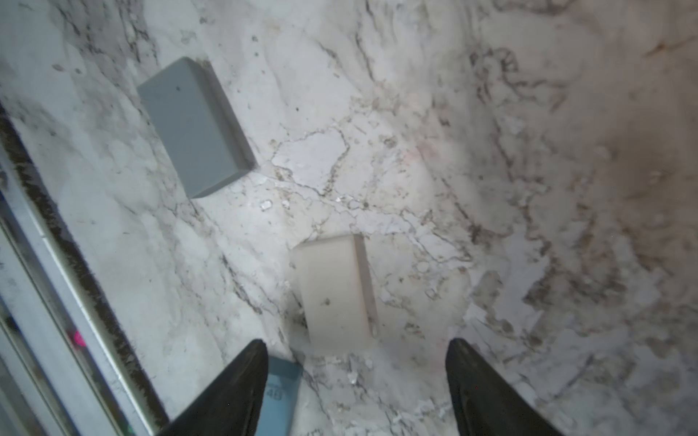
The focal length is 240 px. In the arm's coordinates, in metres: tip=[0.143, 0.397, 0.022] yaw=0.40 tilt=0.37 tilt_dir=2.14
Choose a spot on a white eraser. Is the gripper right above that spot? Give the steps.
White eraser: pixel (335, 300)
Going straight down, the gripper lands at: (352, 347)
Offset right in the picture: about -0.007 m
Offset up in the picture: about 0.019 m
Picture right, in the arm's axes = (cos(yaw), sin(yaw)) = (cos(0.40), sin(0.40)) = (0.921, 0.389)
Picture up, in the arm's axes = (-sin(yaw), cos(yaw)) = (-0.389, 0.921)
Move = offset right * picture right + offset up * picture up = -0.007 * (0.921, 0.389) + 0.019 * (-0.389, 0.921) = (-0.014, 0.015) m
Target = tip + move = (0.143, 0.397) + (-0.014, 0.015) = (0.129, 0.412) m
Distance to move = sqrt((-0.014)^2 + 0.015^2) = 0.021 m
Lined up (within 0.02 m)? 0.021 >= 0.02, so no
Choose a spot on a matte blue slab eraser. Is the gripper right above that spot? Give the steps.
Matte blue slab eraser: pixel (275, 421)
Going straight down, the gripper lands at: (352, 347)
Offset right in the picture: about -0.034 m
Offset up in the picture: about -0.035 m
Picture right, in the arm's axes = (cos(yaw), sin(yaw)) = (cos(0.40), sin(0.40)) = (0.921, 0.389)
Picture up, in the arm's axes = (-sin(yaw), cos(yaw)) = (-0.389, 0.921)
Move = offset right * picture right + offset up * picture up = -0.034 * (0.921, 0.389) + (-0.035) * (-0.389, 0.921) = (-0.018, -0.045) m
Target = tip + move = (0.143, 0.397) + (-0.018, -0.045) = (0.125, 0.352) m
Distance to move = sqrt((-0.018)^2 + (-0.045)^2) = 0.048 m
Lined up (within 0.02 m)? 0.048 >= 0.02, so no
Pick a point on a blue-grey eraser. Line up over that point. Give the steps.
Blue-grey eraser: pixel (197, 128)
Going straight down, the gripper lands at: (352, 347)
Offset right in the picture: about -0.060 m
Offset up in the picture: about 0.082 m
Picture right, in the arm's axes = (cos(yaw), sin(yaw)) = (cos(0.40), sin(0.40)) = (0.921, 0.389)
Picture up, in the arm's axes = (-sin(yaw), cos(yaw)) = (-0.389, 0.921)
Move = offset right * picture right + offset up * picture up = -0.060 * (0.921, 0.389) + 0.082 * (-0.389, 0.921) = (-0.087, 0.052) m
Target = tip + move = (0.143, 0.397) + (-0.087, 0.052) = (0.056, 0.449) m
Distance to move = sqrt((-0.087)^2 + 0.052^2) = 0.101 m
Lined up before the move (within 0.02 m)? 0.101 >= 0.02, so no
